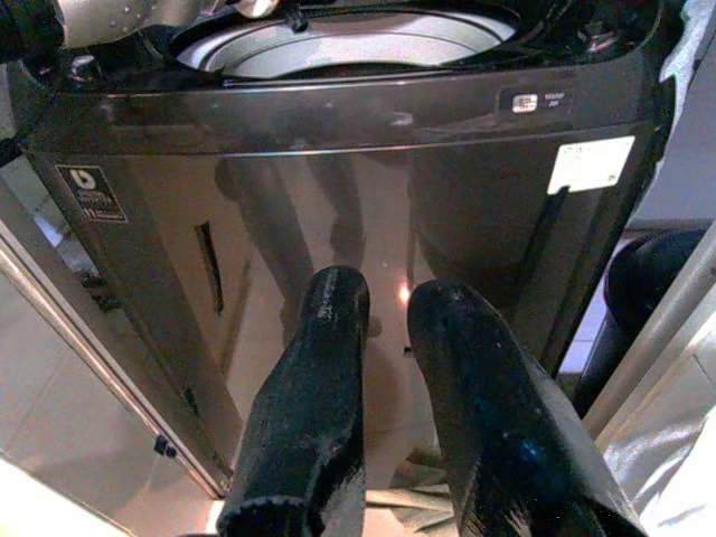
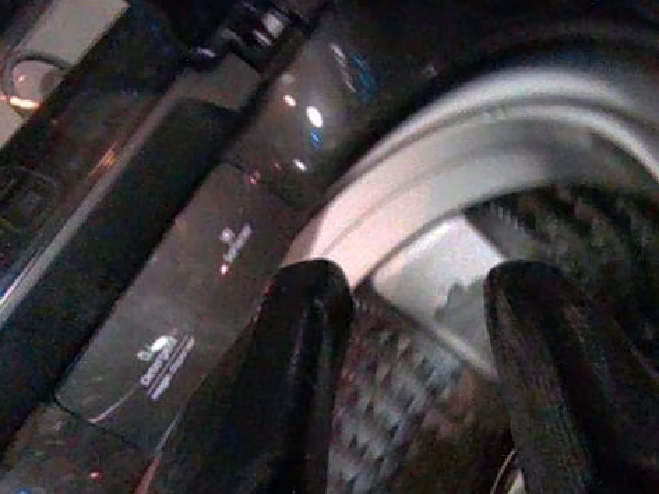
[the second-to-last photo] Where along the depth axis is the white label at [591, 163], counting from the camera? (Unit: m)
0.358 m
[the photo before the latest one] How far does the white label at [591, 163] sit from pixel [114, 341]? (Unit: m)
0.523 m
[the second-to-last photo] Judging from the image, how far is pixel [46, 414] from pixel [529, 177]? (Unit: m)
0.515 m
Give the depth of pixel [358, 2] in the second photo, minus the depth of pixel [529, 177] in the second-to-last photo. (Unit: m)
0.060 m
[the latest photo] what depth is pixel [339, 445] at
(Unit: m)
0.617 m
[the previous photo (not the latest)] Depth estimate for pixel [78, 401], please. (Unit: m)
0.503 m
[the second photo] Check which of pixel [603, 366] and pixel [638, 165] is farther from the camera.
pixel [638, 165]
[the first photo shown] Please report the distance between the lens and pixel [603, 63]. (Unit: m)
0.313 m
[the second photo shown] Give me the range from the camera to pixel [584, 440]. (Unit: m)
0.060 m
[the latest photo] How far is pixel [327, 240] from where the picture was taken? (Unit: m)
0.516 m
